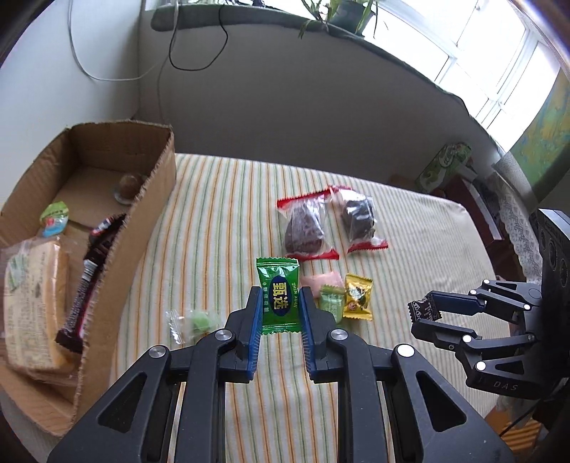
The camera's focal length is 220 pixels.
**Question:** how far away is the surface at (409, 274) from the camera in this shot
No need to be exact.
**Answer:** About 23 cm.

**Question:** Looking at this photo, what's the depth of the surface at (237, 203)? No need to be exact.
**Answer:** About 21 cm.

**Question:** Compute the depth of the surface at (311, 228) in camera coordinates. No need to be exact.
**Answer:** About 18 cm.

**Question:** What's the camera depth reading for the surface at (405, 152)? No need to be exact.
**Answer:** About 70 cm.

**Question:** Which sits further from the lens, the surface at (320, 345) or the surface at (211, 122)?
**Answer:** The surface at (211, 122).

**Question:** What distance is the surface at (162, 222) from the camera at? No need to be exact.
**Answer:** About 18 cm.

